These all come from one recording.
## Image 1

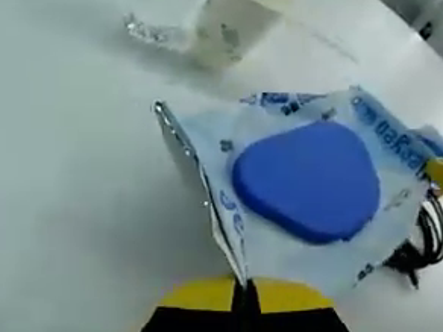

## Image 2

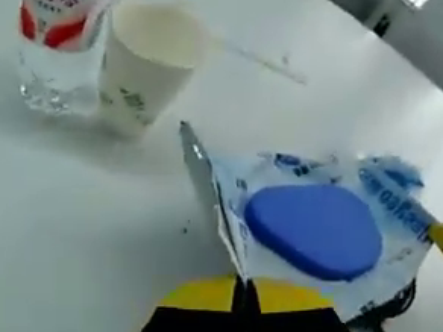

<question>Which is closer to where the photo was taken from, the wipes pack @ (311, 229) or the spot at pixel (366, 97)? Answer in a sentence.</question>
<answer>The wipes pack @ (311, 229) is nearer the lens.</answer>
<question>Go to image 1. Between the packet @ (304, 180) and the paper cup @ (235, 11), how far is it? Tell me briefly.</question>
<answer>Looks like 14.1cm.</answer>
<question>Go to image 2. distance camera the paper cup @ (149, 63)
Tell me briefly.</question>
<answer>About 17.7cm from the camera.</answer>
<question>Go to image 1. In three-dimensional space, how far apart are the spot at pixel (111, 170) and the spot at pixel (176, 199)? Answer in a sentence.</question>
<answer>It comes to 4.4cm.</answer>
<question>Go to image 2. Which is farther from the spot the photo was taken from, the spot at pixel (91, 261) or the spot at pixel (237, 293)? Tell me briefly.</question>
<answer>the spot at pixel (91, 261)</answer>
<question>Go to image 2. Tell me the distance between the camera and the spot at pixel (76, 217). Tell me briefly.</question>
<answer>Close to 19.0cm.</answer>
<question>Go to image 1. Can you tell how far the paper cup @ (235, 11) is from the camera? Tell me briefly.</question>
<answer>Around 22.4cm.</answer>
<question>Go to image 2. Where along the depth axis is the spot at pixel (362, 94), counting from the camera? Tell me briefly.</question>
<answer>Roughly 52.1cm from the viewpoint.</answer>
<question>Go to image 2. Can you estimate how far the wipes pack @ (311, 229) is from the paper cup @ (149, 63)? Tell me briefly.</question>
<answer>Somewhere around 13.1cm.</answer>
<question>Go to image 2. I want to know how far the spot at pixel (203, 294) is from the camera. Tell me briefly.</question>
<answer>Somewhere near 9.6cm.</answer>
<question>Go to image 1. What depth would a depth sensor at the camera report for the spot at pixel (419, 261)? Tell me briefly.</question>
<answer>About 27.0cm.</answer>
